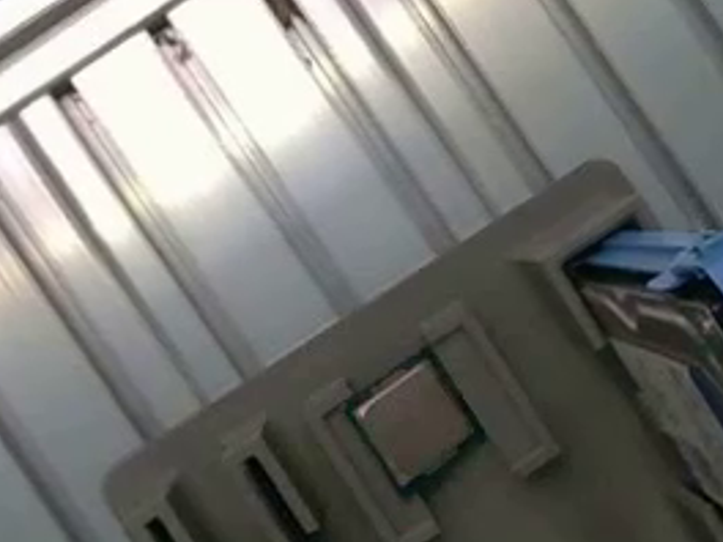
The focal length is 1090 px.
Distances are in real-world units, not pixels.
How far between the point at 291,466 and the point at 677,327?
161 millimetres

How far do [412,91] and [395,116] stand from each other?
0.011 m

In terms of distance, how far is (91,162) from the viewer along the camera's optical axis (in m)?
0.376

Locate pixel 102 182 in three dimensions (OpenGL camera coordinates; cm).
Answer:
(-8.9, 3.1, -37.6)

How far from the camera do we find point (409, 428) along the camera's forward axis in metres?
0.363

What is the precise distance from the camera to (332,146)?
0.377 meters

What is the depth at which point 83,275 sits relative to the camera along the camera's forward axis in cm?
37.7

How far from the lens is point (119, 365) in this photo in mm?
379

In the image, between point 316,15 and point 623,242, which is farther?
point 316,15

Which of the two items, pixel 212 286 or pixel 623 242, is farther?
pixel 212 286

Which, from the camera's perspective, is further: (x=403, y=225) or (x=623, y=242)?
(x=403, y=225)

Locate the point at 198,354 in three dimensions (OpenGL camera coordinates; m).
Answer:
(-0.056, -0.028, -0.378)

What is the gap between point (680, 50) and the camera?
379 millimetres

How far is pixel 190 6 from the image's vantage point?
37.3 cm

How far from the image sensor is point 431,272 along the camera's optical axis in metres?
0.372

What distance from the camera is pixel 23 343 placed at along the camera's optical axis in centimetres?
37.6

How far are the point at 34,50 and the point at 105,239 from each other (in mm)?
70

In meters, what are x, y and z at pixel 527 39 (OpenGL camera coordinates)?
(0.058, 0.081, -0.377)

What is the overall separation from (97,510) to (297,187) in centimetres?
13.0

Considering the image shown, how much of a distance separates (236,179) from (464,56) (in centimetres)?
9.1

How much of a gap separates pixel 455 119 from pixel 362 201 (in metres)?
0.043
